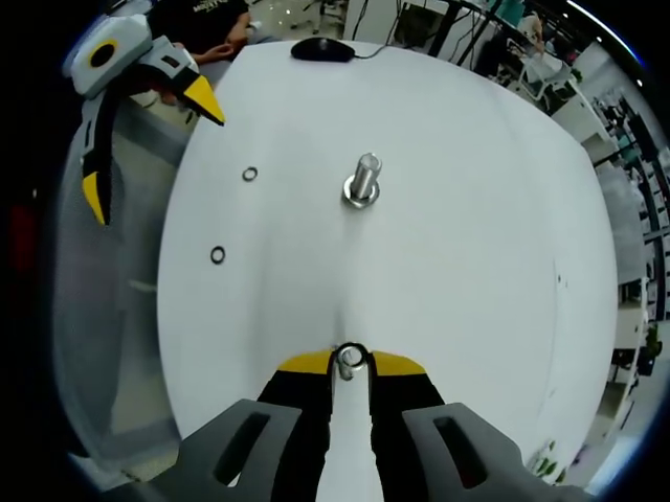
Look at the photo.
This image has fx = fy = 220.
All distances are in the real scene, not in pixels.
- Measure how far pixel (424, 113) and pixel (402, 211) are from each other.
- 17.5 cm
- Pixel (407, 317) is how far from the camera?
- 21.0 cm
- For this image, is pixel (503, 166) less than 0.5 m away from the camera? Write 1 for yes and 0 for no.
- 1
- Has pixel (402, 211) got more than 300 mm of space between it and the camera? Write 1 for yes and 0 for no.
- 0
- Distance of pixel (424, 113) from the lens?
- 26.2 cm
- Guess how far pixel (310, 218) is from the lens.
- 21.8 cm
